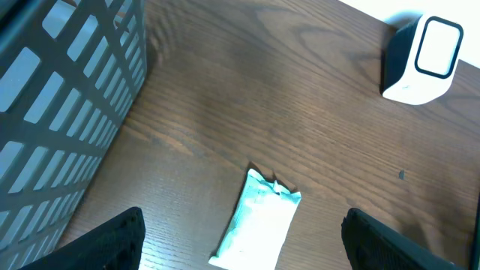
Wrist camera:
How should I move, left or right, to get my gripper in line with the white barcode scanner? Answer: I'm going with right.
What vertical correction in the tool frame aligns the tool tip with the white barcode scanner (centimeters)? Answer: Around 0.9 cm up, I think.
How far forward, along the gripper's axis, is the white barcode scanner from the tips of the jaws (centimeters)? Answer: The white barcode scanner is 31.2 cm ahead.
